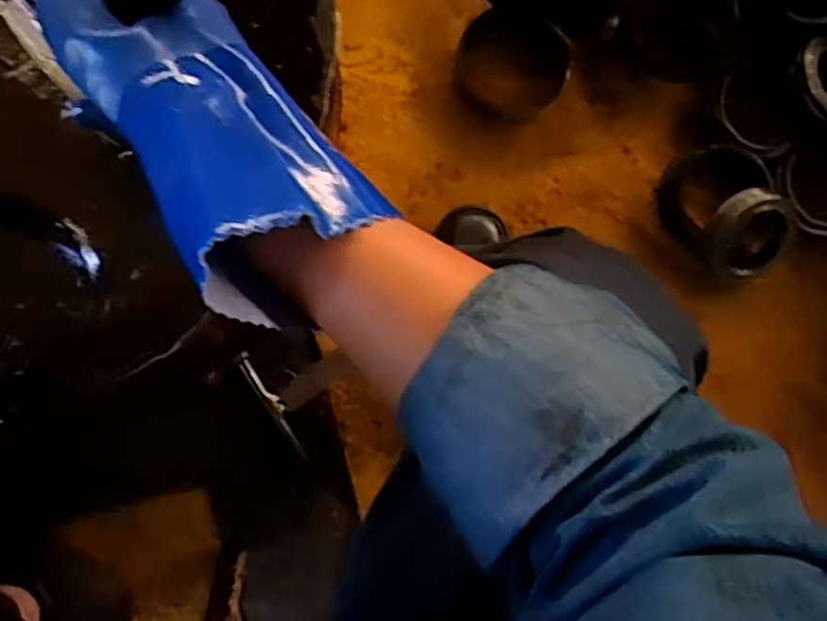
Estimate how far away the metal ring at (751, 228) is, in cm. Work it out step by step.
Edges: (706, 230), (796, 230)
Real span ≈ 10.0 cm
Span in pixels = 796 - 706 = 90 px
Focal length ≈ 690 px
Depth = focal length * real span / span in pixels = 690 * 10.0 / 90 = 76.7 cm
